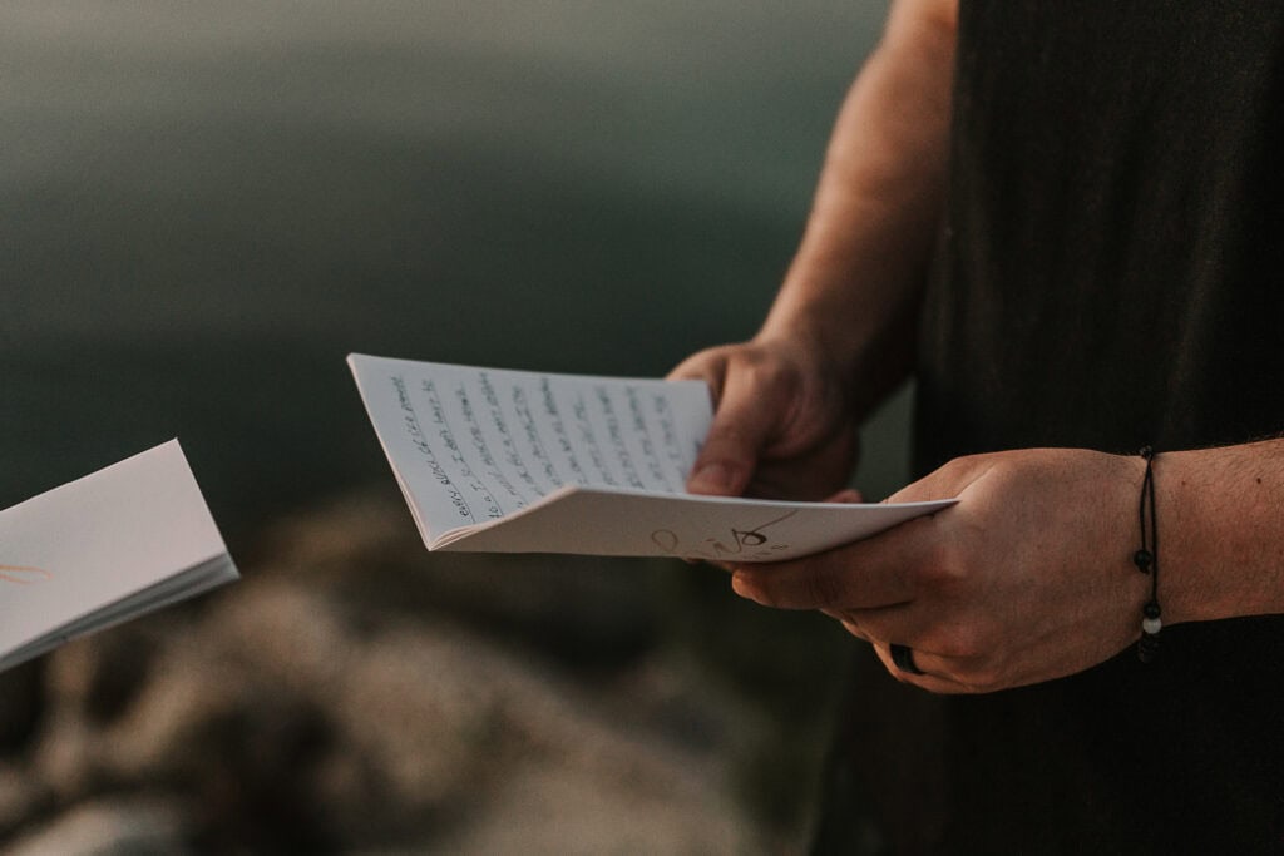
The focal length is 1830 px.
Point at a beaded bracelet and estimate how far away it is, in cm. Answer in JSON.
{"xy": [1147, 564], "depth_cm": 56.7}
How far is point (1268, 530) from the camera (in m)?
0.56
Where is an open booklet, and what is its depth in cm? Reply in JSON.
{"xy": [579, 468], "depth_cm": 63.7}
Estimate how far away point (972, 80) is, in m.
0.72
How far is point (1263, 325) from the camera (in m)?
0.61
